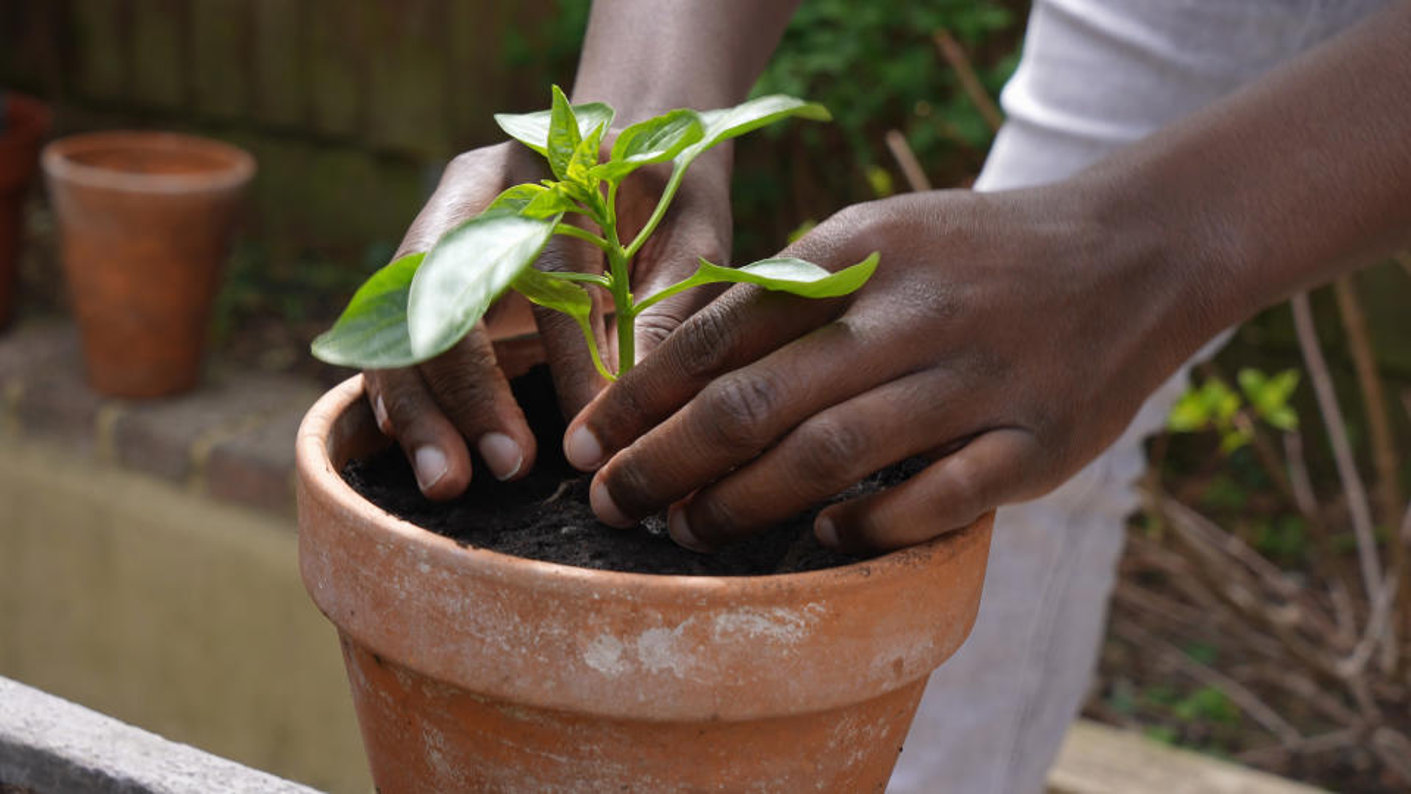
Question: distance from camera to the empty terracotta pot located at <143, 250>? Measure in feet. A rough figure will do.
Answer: 4 ft.

